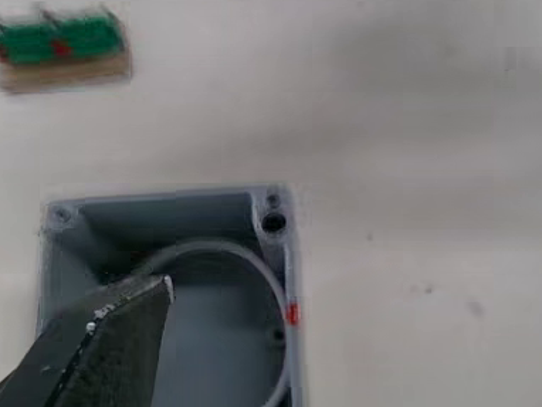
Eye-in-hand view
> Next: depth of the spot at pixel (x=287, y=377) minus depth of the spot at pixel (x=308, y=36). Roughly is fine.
Around -62 mm.
